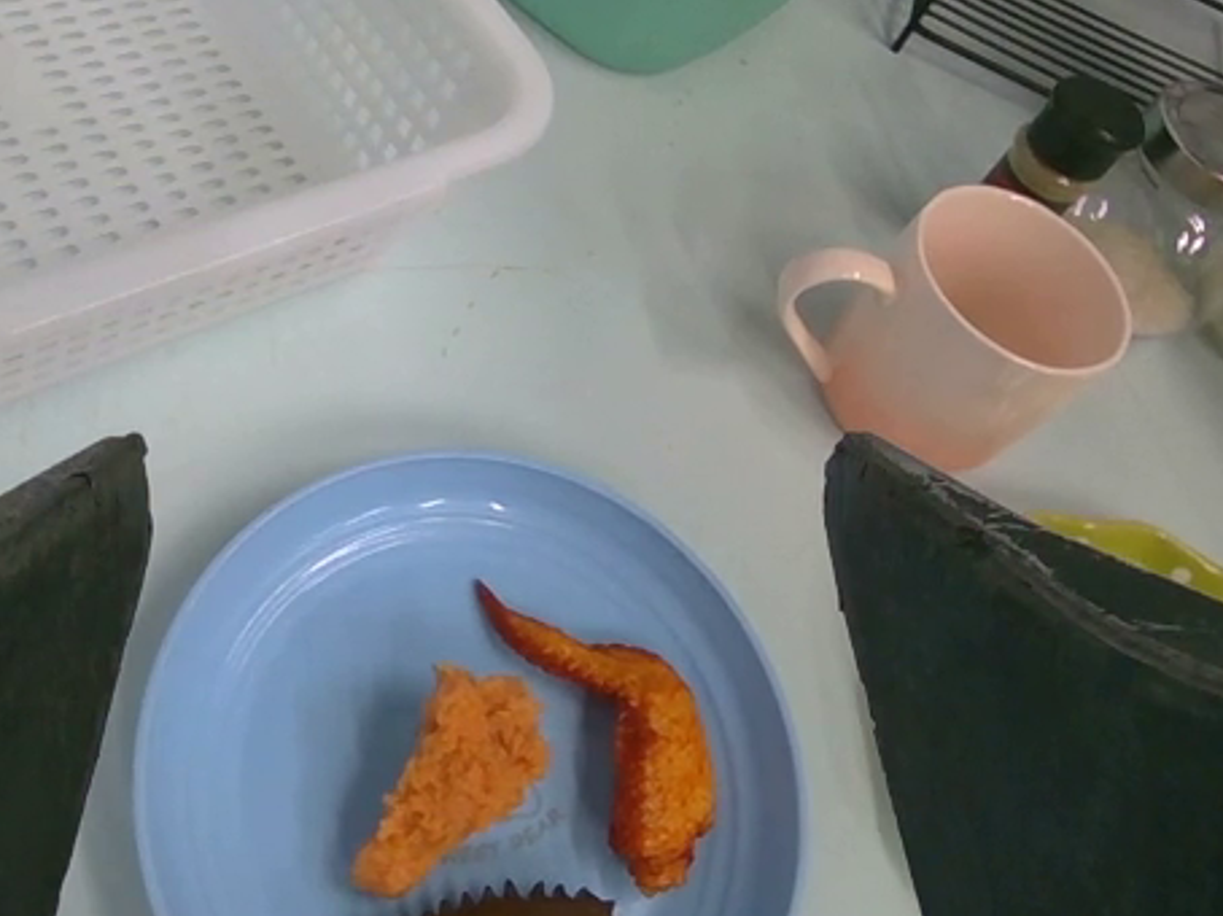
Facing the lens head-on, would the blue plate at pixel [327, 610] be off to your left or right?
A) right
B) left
A) right

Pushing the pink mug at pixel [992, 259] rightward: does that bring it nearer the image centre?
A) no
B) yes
A) no

